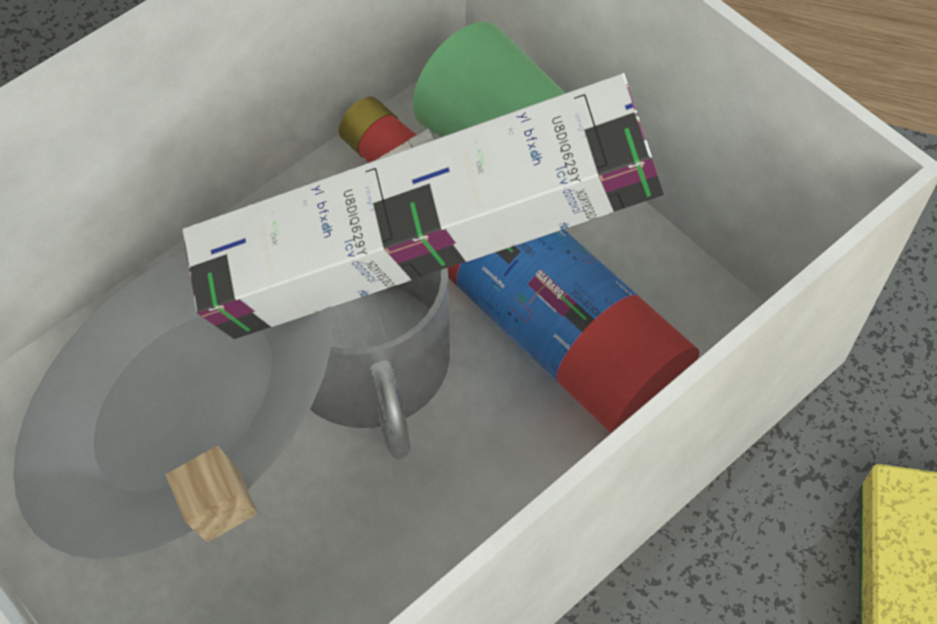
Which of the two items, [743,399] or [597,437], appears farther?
[597,437]

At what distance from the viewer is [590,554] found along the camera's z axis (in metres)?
0.574

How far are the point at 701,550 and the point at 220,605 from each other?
9.19 inches

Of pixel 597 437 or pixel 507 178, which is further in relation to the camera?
pixel 597 437

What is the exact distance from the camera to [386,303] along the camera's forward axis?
0.705m

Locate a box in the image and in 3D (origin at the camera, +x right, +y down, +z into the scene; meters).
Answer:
[423,210], at (-0.019, -0.042, 0.546)

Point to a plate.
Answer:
(156, 413)

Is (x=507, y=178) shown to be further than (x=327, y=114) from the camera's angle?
No

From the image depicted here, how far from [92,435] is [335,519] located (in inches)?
4.85

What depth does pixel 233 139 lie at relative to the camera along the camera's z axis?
70.2 centimetres

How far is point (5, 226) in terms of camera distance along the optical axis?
24.53 inches

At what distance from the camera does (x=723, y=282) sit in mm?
716

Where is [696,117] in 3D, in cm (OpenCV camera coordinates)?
(11.4, -9.7, 65.6)

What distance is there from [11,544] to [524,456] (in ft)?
0.837

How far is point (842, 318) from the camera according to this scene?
2.011ft

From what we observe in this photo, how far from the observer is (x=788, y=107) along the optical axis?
1.952ft

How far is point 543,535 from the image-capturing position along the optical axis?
0.493m

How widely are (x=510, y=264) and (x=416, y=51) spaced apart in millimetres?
177

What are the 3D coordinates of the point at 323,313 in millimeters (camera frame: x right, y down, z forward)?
(-64, 1, 585)
